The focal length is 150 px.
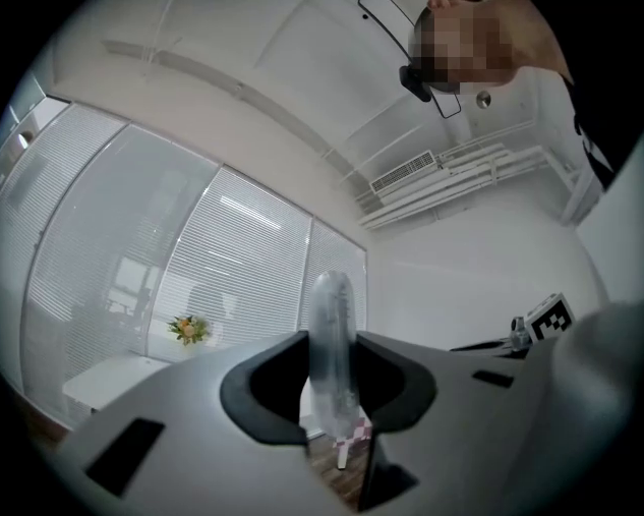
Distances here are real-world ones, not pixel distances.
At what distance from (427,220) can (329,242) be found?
57.05 inches

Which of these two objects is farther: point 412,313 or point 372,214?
point 372,214

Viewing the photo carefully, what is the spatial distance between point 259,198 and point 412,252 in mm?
1934

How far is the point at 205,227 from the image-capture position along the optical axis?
3.063ft

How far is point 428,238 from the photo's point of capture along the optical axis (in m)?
1.78

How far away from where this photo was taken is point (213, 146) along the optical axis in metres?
1.02

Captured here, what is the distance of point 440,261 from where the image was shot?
159.5cm

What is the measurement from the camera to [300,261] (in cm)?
140.5

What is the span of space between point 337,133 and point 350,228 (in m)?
1.22

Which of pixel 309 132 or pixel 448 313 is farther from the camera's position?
pixel 309 132

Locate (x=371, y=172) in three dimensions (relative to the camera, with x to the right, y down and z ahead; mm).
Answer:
(718, -1241, 1996)

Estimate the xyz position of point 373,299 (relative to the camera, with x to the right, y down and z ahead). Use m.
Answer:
(0.712, 0.575, 2.005)

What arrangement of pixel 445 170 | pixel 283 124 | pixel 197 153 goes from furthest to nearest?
pixel 283 124
pixel 445 170
pixel 197 153

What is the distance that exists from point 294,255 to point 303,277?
0.696 ft

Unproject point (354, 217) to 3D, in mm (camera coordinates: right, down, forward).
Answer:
(475, -597, 2174)

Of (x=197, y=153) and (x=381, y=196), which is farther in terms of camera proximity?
(x=381, y=196)

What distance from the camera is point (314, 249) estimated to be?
155.3 cm

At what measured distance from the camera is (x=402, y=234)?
208.6 centimetres

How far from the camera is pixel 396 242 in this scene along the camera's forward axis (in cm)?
211.2

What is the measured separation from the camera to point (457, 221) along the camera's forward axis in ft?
5.09

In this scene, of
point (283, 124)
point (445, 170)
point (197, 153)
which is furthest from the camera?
point (283, 124)

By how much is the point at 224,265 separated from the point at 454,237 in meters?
2.40

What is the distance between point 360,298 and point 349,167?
1.92 meters
